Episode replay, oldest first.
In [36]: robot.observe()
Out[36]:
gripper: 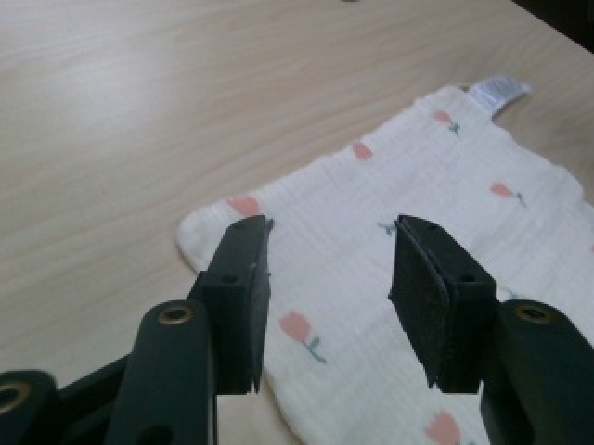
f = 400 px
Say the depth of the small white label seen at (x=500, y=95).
~0.372 m

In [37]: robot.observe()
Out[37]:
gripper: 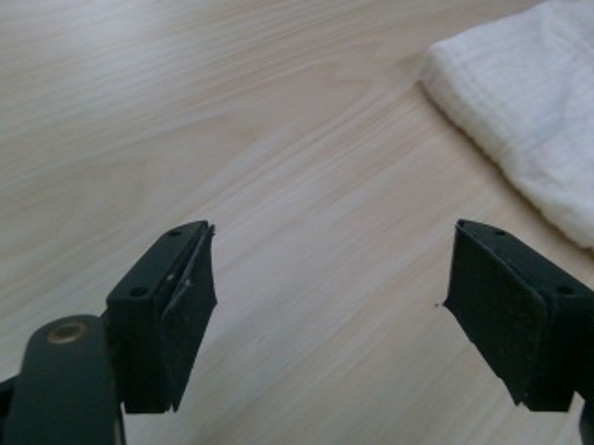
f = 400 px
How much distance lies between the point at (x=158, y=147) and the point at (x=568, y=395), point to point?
~0.171 m

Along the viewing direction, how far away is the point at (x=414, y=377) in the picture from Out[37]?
~0.159 m

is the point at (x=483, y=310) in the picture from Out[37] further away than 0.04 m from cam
yes

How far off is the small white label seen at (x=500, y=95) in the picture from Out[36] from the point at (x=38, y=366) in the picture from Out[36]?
~0.401 m

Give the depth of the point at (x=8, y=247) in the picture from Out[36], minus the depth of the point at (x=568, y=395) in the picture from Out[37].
0.111 m

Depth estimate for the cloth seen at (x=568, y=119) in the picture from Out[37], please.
~0.216 m

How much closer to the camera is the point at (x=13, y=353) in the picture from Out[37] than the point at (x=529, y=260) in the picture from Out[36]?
0.122 m

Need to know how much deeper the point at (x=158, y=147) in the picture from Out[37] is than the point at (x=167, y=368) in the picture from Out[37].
~0.113 m

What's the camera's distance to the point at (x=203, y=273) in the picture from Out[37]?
~0.093 m

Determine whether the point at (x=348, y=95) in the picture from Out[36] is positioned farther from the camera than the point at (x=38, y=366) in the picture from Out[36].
yes

